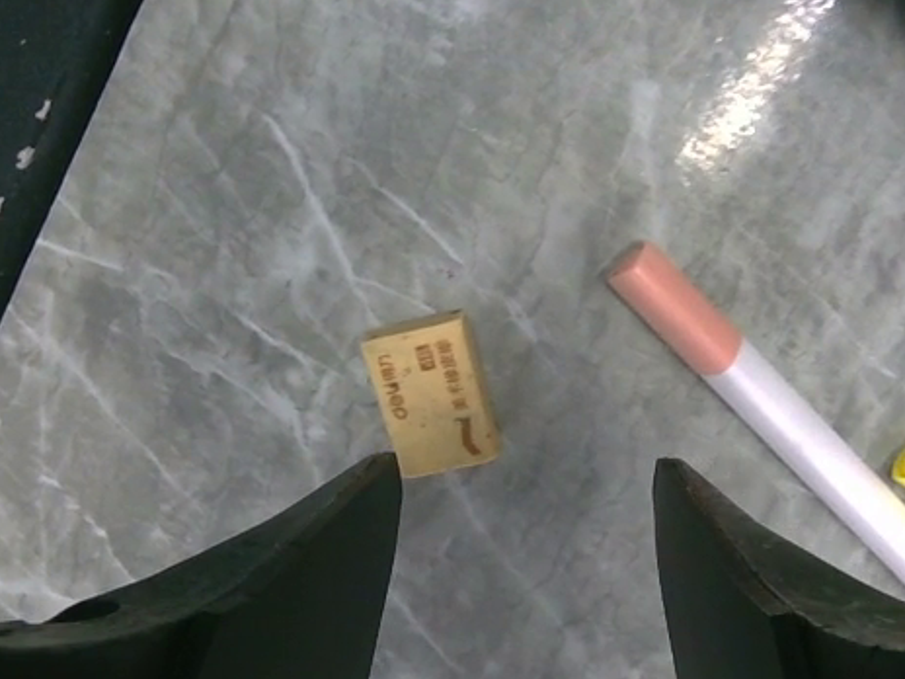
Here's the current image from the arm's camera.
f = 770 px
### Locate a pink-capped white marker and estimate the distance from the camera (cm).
[788, 426], 17 cm

